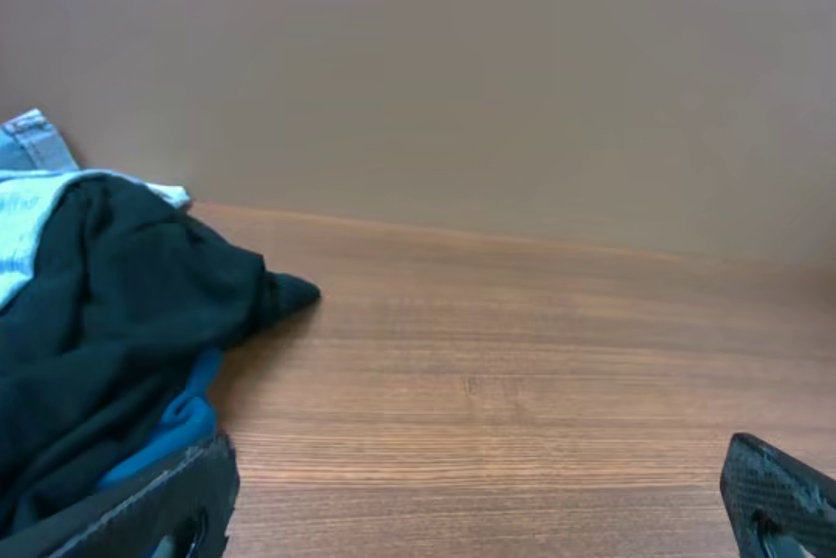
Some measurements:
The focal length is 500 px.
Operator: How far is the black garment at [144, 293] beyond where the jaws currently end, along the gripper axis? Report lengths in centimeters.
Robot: 19.2
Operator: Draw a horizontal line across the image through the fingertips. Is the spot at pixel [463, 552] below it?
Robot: yes
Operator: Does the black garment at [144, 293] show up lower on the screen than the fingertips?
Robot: no
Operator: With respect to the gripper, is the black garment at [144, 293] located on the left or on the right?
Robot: left
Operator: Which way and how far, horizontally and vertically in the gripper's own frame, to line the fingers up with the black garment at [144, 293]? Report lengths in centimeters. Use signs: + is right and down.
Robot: [-20.2, 6.6]
